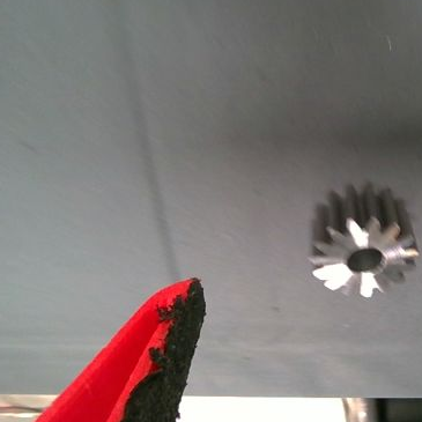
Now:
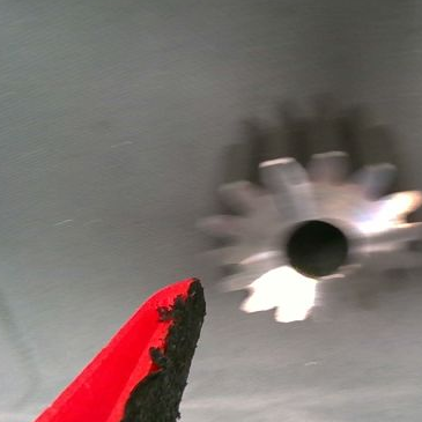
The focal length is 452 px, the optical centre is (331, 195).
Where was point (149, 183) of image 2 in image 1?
[273, 219]
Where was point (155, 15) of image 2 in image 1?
[293, 146]
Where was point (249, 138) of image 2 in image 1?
[328, 200]
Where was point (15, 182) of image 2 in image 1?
[205, 215]
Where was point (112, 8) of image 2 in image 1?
[274, 143]
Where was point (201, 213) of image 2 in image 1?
[297, 235]
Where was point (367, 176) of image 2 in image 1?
[389, 230]
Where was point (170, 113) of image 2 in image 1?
[291, 188]
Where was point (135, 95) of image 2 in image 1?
[276, 179]
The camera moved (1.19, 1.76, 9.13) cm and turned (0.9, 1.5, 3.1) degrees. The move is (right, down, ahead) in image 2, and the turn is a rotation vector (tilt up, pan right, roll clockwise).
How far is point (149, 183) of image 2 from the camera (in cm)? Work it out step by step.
Same point in image 1: (273, 219)
Lens distortion: small
Without the rotation = (273, 219) rotated by (-0.9, -1.5, -3.1) degrees = (262, 230)
Shift in x = 262 − 149 = 113 px
Pixels from centre = 262 − 331 = -69 px
Depth = (focal length × move right − pixels from centre × move ahead) / shift = (452 × 1.19 − (-69) × 9.13) / 113 = (537.88 − (-629.97)) / 113 = 1167.85 / 113 = 10.3 cm
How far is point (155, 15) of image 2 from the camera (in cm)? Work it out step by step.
Same point in image 1: (293, 146)
Lens distortion: small
Without the rotation = (293, 146) rotated by (-0.9, -1.5, -3.1) degrees = (279, 155)
Shift in y = 155 − 15 = 140 px
Pixels from centre = 155 − 195 = -40 px
Depth = (focal length × move down − pixels from centre × move ahead) / shift = (452 × 1.76 − (-40) × 9.13) / 140 = (795.52 − (-365.2)) / 140 = 1160.72 / 140 = 8.3 cm
